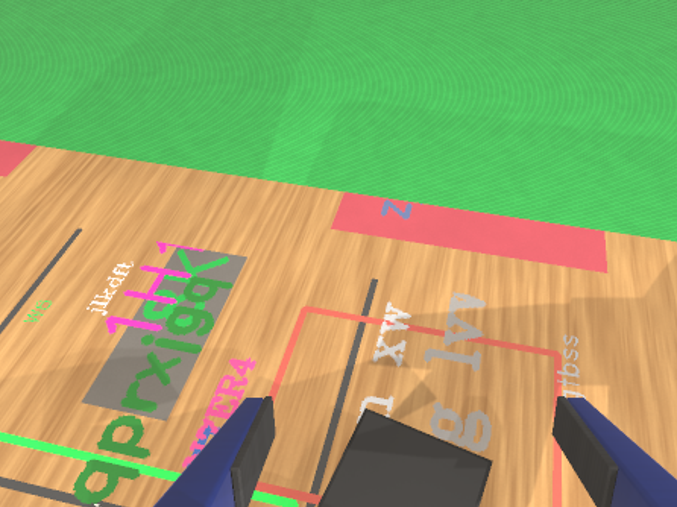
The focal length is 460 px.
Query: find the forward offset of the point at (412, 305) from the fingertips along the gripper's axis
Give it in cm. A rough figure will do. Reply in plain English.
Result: The gripper's remaining advance to be level with the point at (412, 305) is 7 cm.
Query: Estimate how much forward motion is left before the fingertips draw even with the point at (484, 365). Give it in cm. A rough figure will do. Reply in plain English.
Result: Depth-wise, along the approach, the point at (484, 365) lies in front of the fingers by 5 cm.
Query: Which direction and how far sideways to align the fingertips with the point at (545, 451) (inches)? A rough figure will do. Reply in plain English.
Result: With respect to the gripper tips, the lateral displacement of the point at (545, 451) is 2 in to the right.
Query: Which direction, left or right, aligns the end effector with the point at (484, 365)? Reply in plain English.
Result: Relative to my fingers, the point at (484, 365) is on my right.
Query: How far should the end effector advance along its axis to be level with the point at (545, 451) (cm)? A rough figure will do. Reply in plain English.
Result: Counting only the direction the gripper points, the point at (545, 451) is ahead of the jaw tips by 2 cm.
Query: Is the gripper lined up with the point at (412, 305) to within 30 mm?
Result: yes
